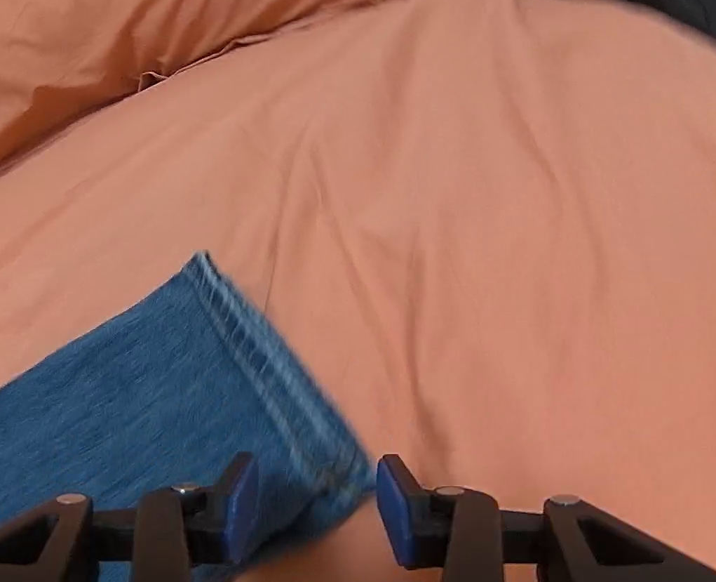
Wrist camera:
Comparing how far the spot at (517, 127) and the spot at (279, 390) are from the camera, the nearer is the spot at (279, 390).
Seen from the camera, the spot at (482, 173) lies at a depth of 288 mm.
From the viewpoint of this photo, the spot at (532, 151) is 292 mm away.
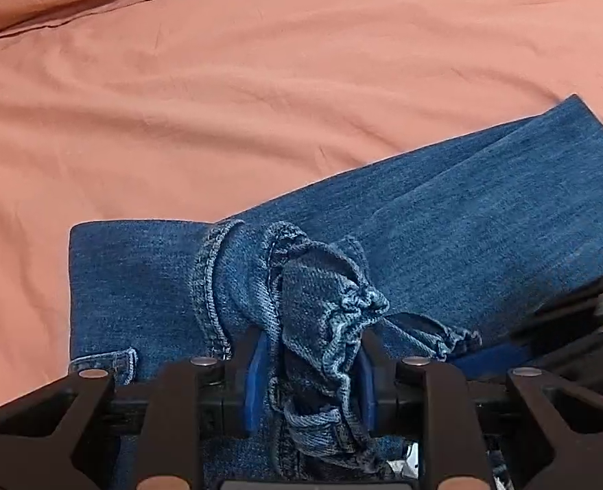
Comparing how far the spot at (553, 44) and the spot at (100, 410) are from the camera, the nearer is the spot at (100, 410).
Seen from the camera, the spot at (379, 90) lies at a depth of 414 mm.
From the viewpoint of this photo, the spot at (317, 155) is 377 mm away.
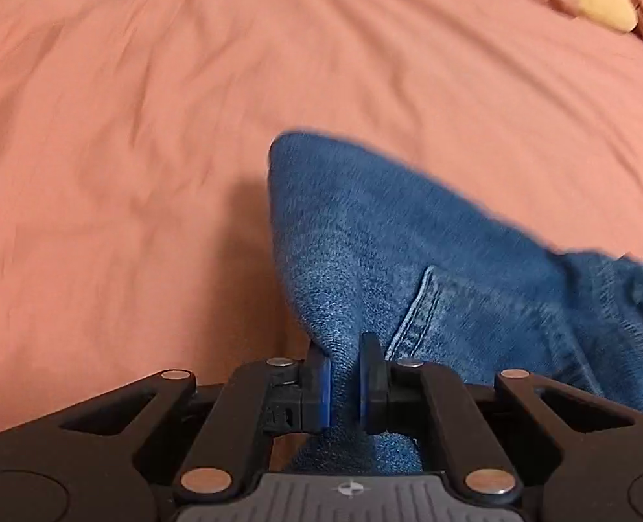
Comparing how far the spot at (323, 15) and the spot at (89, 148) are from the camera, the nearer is the spot at (89, 148).
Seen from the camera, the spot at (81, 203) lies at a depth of 284 mm.
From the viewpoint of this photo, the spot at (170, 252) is 287 mm away.
